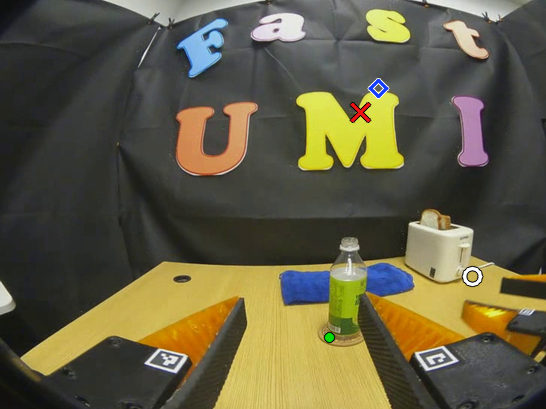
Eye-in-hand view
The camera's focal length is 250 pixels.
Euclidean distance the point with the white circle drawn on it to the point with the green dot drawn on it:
460 mm.
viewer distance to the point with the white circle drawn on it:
448 mm.
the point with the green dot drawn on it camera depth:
328 mm.
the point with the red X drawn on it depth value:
637 mm.
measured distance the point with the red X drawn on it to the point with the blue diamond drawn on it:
132 mm.
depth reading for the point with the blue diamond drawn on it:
623 mm.
